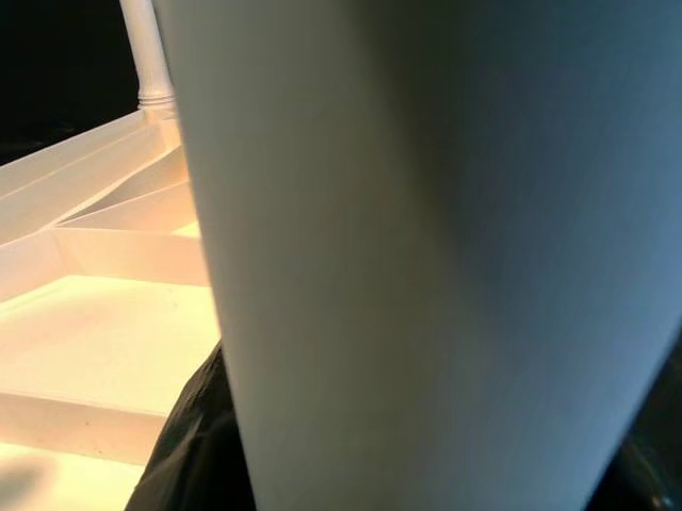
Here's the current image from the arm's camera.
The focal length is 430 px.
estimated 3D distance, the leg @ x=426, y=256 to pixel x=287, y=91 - 24 mm
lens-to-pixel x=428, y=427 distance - 61 mm
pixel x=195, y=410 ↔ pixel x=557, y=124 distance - 61 mm
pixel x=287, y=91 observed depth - 44 mm
